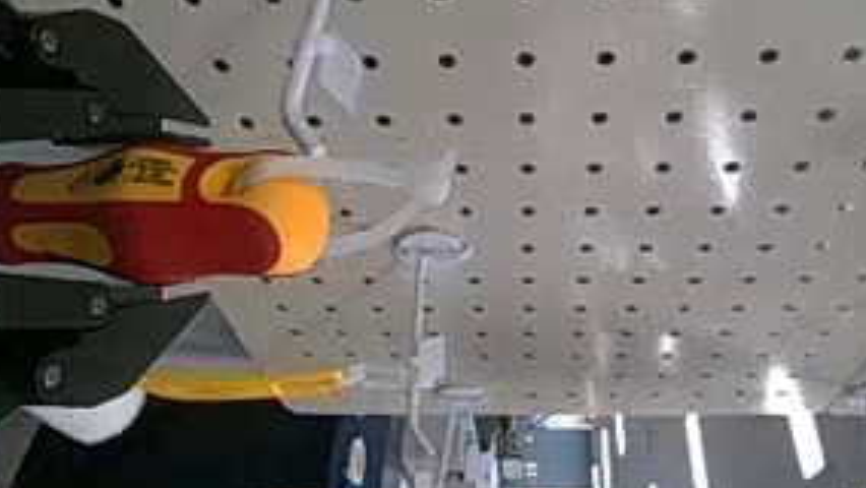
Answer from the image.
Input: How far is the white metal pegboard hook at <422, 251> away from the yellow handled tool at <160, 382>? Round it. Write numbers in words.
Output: Thirteen centimetres
